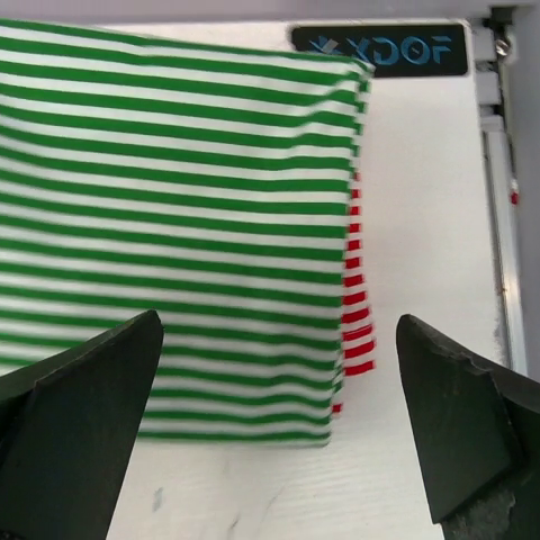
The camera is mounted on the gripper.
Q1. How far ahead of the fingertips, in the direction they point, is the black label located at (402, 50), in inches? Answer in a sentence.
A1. The fingertips would come level with the black label located at (402, 50) after a forward move of 7.6 in.

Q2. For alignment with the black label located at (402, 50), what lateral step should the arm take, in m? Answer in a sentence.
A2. The off-center distance of the black label located at (402, 50) from the gripper centerline is 0.069 m to the right.

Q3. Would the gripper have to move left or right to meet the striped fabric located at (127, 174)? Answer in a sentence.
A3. To bring the tool in line with the striped fabric located at (127, 174), nudge it left.

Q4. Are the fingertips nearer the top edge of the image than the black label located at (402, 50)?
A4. No.

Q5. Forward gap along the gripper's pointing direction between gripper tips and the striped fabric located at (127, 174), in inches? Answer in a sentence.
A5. Counting only the direction the gripper points, the striped fabric located at (127, 174) is ahead of the jaw tips by 4.2 in.

